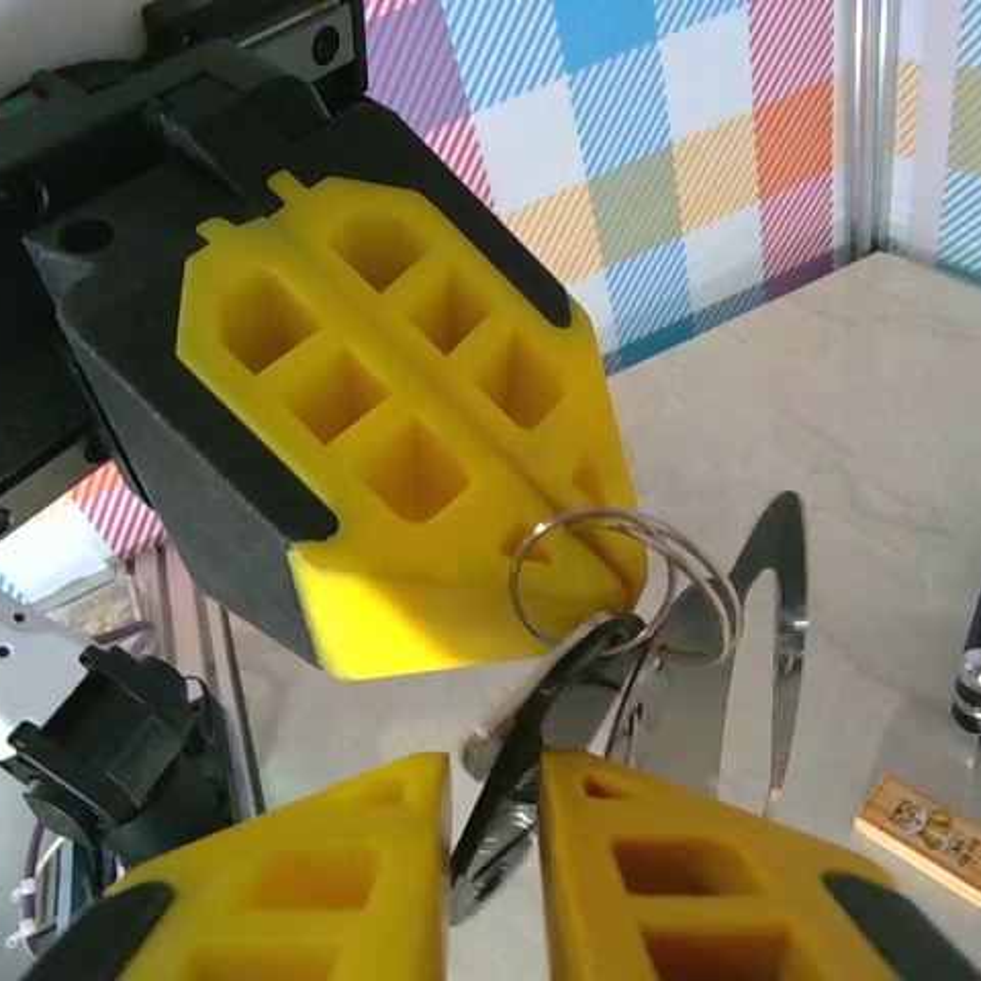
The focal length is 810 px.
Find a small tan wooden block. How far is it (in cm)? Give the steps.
Location: (941, 834)
Endpoints: (916, 867), (949, 811)
Size in the image = √((949 − 916)² + (867 − 811)²) = 65 px
True size ≈ 3.1 cm
Distance = focal length × true size / size in the image = 810 × 3.1 / 65 = 38.6 cm
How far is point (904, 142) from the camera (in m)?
0.760
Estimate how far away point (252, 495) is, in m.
0.081
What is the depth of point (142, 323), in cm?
8.3
